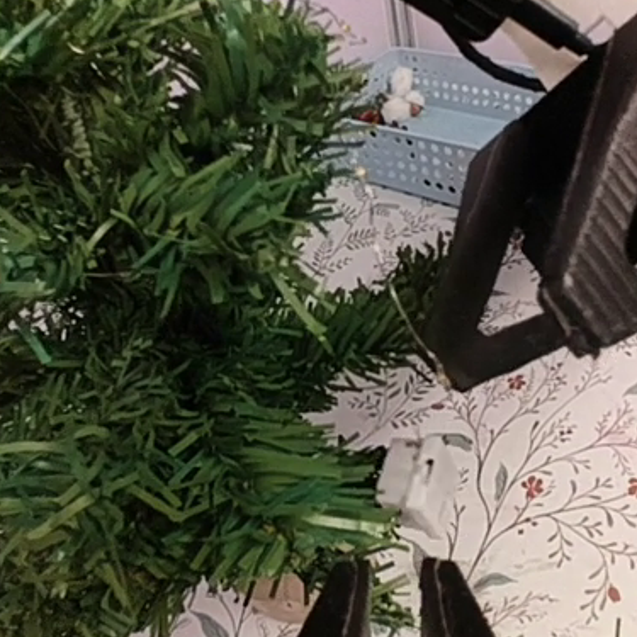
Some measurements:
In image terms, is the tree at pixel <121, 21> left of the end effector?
yes
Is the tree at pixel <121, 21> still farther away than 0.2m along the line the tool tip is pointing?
no
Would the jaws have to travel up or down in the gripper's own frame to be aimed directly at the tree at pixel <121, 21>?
up
